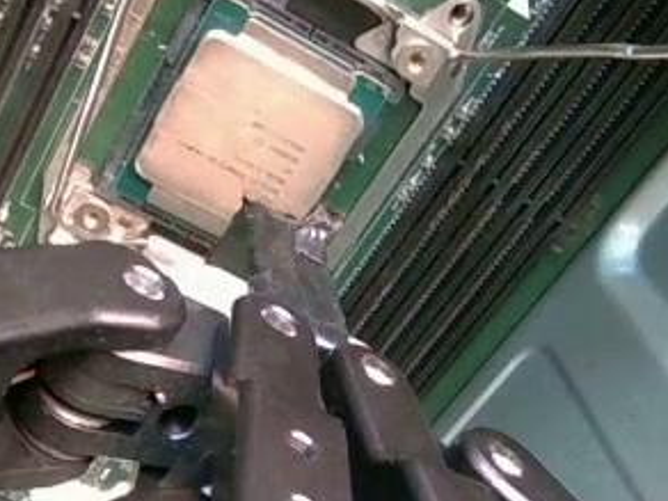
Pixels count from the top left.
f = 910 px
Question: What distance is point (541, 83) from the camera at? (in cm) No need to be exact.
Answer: 22 centimetres

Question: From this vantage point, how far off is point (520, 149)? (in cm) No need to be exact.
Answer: 23 centimetres

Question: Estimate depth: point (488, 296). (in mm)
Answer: 243 millimetres

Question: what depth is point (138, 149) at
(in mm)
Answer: 209 millimetres

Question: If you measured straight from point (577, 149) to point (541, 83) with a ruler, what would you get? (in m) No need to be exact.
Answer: 0.02 metres

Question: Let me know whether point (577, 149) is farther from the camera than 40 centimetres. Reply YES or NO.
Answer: NO

